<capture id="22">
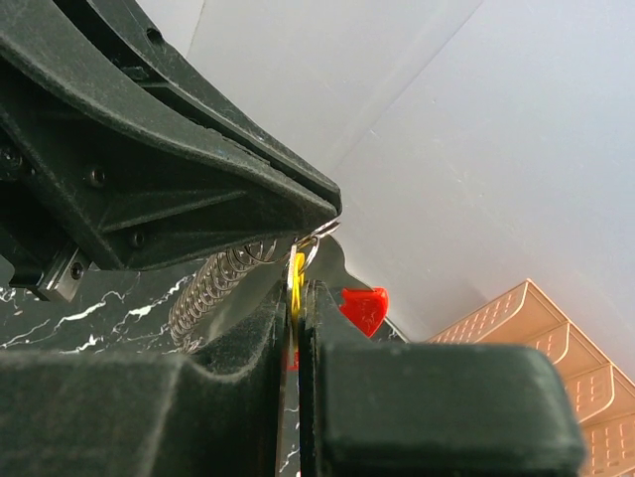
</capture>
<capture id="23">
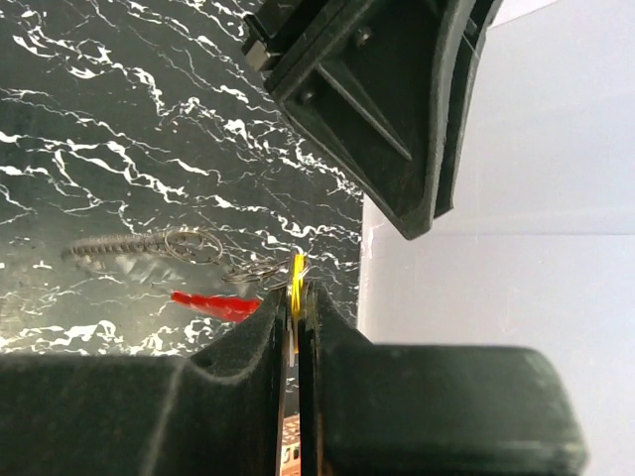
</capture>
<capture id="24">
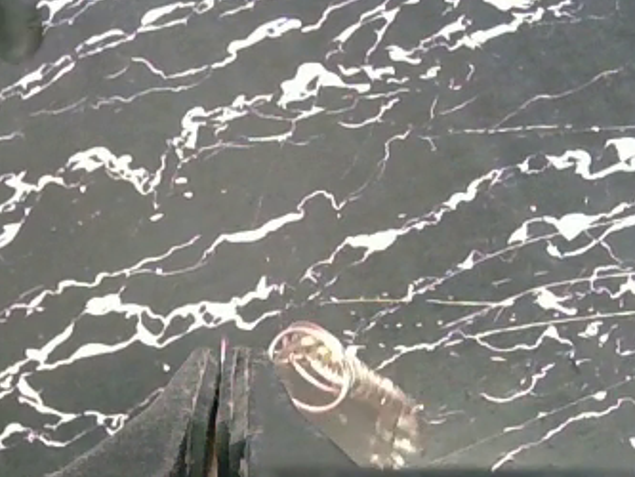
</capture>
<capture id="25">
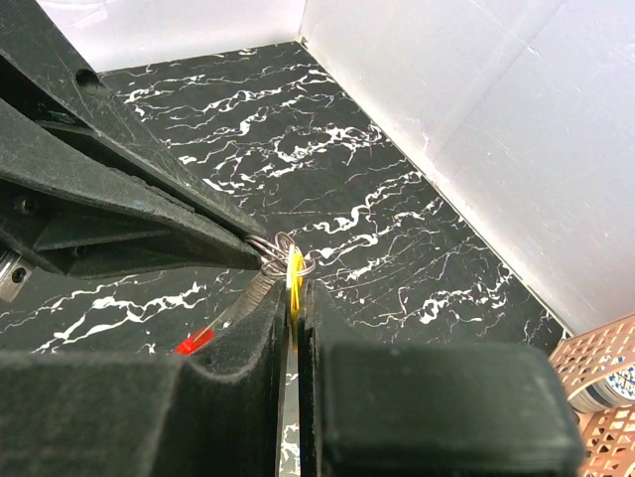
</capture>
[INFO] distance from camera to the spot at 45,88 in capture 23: 17 inches.
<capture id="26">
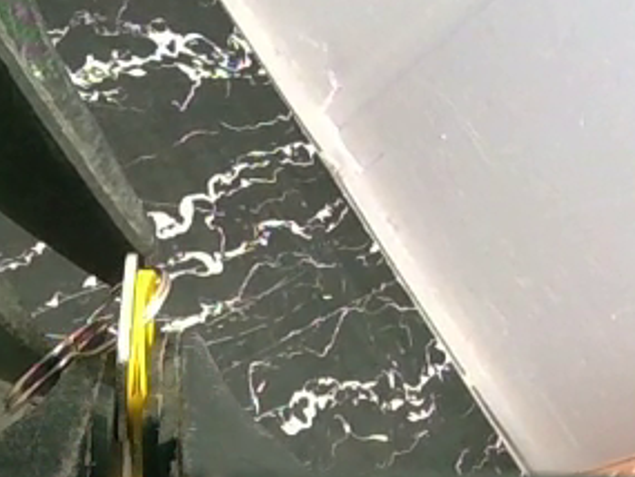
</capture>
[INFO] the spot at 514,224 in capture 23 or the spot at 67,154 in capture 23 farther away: The spot at 514,224 in capture 23.
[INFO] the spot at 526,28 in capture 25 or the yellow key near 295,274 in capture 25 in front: The yellow key near 295,274 in capture 25.
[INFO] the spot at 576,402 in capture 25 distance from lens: 19 inches.
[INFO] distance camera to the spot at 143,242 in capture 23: 19 inches.
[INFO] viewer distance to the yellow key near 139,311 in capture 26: 5 inches.
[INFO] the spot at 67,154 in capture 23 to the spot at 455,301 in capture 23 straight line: 25 inches.
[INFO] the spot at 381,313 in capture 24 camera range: 16 inches.
